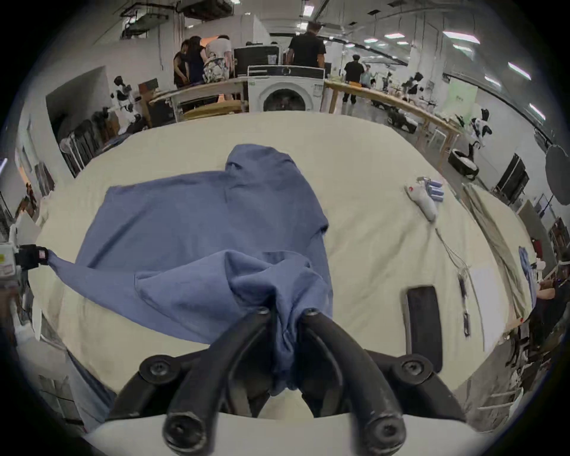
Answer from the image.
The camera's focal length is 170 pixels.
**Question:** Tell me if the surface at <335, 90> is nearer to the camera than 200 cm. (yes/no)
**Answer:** Yes.

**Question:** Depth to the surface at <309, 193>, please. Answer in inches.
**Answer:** Approximately 12.7 in.

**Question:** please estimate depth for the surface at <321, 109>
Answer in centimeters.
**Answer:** I'd estimate 118.3 cm.

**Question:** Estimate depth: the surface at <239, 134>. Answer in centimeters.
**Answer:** 56.8 cm from the camera.

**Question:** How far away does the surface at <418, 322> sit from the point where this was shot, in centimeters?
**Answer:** It's roughly 18.4 cm from the lens.

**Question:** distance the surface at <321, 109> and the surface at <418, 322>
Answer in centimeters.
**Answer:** Best guess: 152.9 cm.

